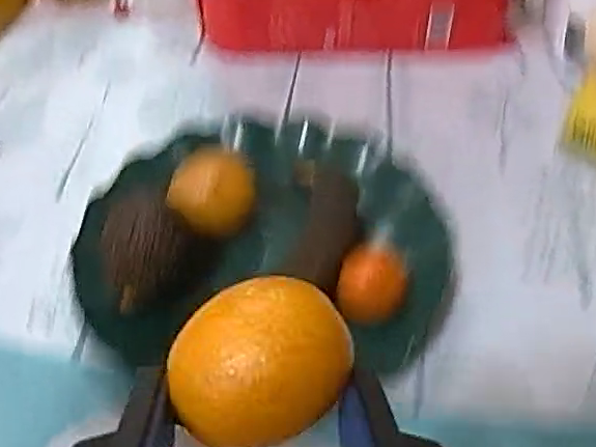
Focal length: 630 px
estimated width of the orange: 36 mm
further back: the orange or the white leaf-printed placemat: the white leaf-printed placemat
